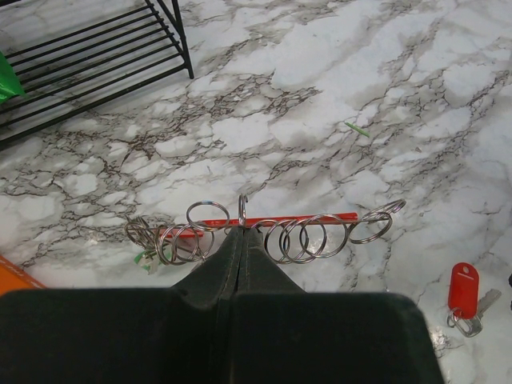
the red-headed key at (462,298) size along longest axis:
4.8 centimetres.
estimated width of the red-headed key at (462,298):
2.2 centimetres.
